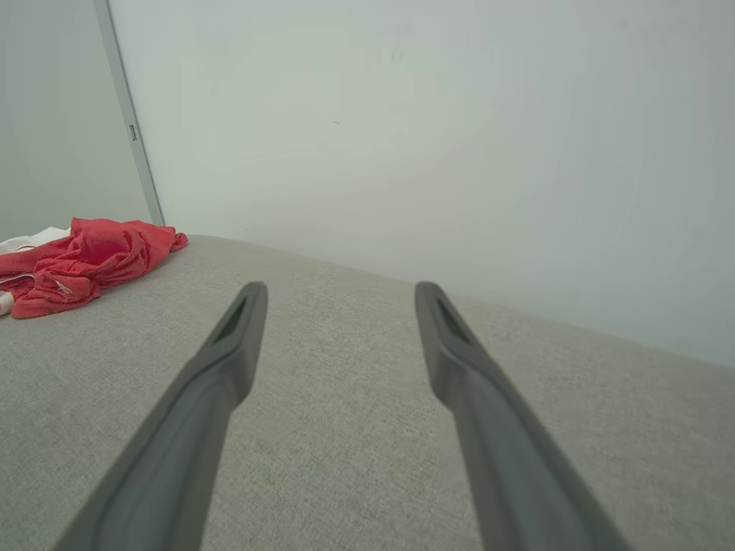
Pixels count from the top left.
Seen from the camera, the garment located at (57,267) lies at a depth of 37.4 cm.
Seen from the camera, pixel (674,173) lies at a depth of 42.4 cm.
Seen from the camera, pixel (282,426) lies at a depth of 24.0 cm.
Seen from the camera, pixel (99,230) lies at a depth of 39.6 cm.
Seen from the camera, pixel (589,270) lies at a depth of 50.8 cm.
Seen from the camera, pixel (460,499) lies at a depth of 20.0 cm.
